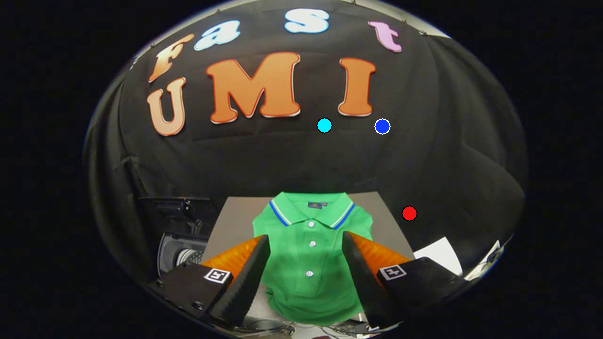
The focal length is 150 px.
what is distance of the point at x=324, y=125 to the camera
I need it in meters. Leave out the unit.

0.663

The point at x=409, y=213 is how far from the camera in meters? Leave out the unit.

1.019

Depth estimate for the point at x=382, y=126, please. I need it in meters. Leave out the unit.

0.688

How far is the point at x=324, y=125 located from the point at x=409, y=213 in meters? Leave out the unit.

1.088

